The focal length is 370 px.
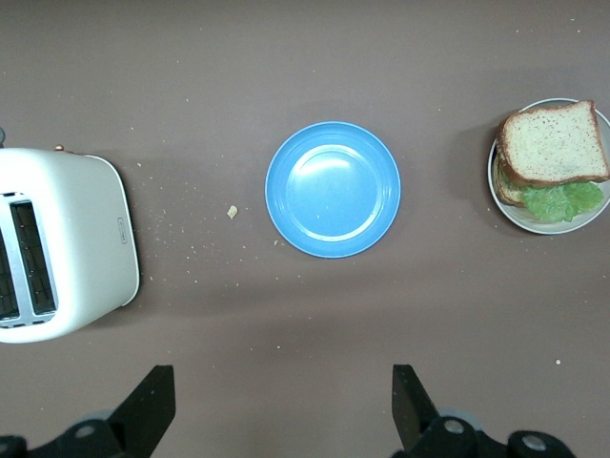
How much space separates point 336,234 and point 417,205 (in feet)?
0.436

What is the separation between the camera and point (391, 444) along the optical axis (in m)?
0.610

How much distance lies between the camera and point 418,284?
1.907 feet

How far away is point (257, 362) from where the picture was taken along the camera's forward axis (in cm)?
59.3

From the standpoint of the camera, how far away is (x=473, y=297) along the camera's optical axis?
584mm

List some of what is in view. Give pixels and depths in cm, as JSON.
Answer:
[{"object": "plate", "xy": [534, 221], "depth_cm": 56.2}, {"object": "sandwich", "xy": [555, 143], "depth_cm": 51.5}]

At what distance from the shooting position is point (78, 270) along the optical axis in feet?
1.387

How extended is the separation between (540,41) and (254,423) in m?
0.742

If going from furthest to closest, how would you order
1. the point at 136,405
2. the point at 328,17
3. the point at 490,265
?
the point at 490,265, the point at 328,17, the point at 136,405

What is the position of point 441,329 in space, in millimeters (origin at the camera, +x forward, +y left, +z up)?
(589, -214, -155)

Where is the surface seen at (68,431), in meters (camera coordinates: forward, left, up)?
(0.103, 0.068, -0.056)

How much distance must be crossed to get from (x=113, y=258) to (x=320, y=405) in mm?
391

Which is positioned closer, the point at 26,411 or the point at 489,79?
the point at 489,79

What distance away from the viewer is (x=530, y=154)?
1.670 feet

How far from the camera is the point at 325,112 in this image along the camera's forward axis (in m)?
0.553

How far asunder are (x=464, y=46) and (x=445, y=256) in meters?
0.316

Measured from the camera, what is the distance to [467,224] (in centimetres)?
57.3

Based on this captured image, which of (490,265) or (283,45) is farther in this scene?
(490,265)
